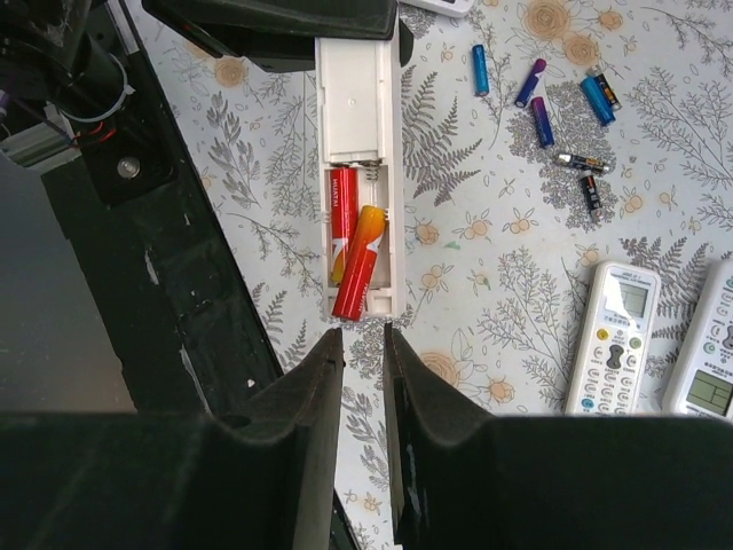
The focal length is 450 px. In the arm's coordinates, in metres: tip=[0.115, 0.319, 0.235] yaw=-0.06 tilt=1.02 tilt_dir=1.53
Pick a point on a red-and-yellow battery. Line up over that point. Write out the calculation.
Red-and-yellow battery: at (372, 220)
Where the gripper would land: (377, 344)
Gap right in the image ~ 0.003 m
Gap up in the image ~ 0.042 m
Image right, in the arm's axes = (cos(yaw), sin(yaw)) = (cos(-0.06), sin(-0.06)) = (0.998, -0.060)
Image up, in the arm's axes = (-sin(yaw), cos(yaw)) = (0.060, 0.998)
Move = gap right * image right + gap up * image up = 0.003 * (0.998, -0.060) + 0.042 * (0.060, 0.998) = (0.006, 0.042) m
Goal = tip + move = (0.115, 0.319) + (0.006, 0.042) = (0.121, 0.361) m
Distance to move = sqrt(0.006**2 + 0.042**2) = 0.042 m
Lined up to begin with (within 0.02 m)? 0.042 >= 0.02, so no
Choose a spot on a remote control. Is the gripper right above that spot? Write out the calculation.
Remote control: at (624, 292)
Where the gripper would land: (377, 344)
Gap right in the image ~ 0.190 m
Gap up in the image ~ 0.037 m
Image right, in the arm's axes = (cos(yaw), sin(yaw)) = (cos(-0.06), sin(-0.06)) = (0.998, -0.060)
Image up, in the arm's axes = (-sin(yaw), cos(yaw)) = (0.060, 0.998)
Move = gap right * image right + gap up * image up = 0.190 * (0.998, -0.060) + 0.037 * (0.060, 0.998) = (0.192, 0.026) m
Goal = tip + move = (0.115, 0.319) + (0.192, 0.026) = (0.307, 0.345) m
Distance to move = sqrt(0.192**2 + 0.026**2) = 0.194 m
Lined up (within 0.02 m)? 0.194 >= 0.02, so no
